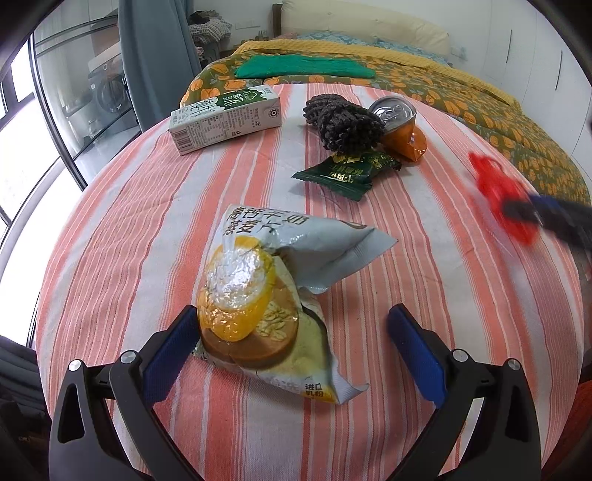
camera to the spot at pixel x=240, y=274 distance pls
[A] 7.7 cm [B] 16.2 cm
A
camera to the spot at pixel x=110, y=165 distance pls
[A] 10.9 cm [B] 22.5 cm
B
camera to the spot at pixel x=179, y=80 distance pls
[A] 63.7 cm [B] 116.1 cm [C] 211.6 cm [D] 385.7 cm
B
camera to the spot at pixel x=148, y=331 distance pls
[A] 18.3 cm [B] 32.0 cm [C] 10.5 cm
C
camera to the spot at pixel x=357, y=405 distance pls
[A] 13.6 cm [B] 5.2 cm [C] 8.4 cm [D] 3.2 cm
C
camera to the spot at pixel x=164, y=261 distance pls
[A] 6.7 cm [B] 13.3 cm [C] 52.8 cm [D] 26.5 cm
B
